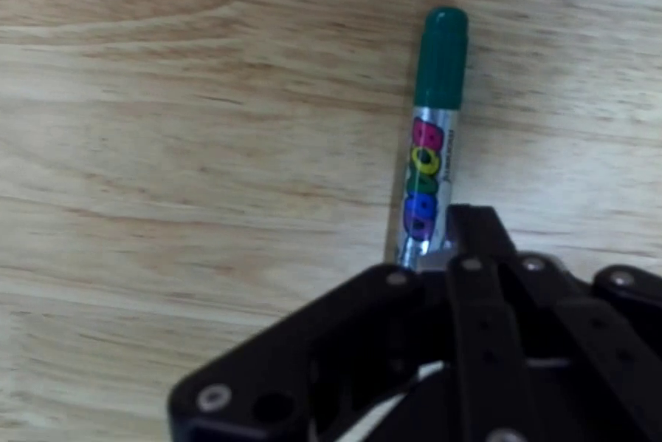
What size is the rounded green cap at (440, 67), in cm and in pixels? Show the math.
True span ≈ 3.4 cm
Edge pixels: (436, 108), (448, 6)
Span in the image = √((448 − 436)² + (108 − 6)²) = 103 px
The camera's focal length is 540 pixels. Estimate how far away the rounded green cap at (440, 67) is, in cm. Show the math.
Depth = focal length × true span / span in the image = 540 × 3.4 / 103 = 17.8 cm
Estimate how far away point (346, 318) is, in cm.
10.5
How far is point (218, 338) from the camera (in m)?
0.216
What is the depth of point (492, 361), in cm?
8.8
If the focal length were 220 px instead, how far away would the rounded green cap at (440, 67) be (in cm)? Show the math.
Depth = focal length × true span / span in the image = 220 × 3.4 / 103 = 7.3 cm
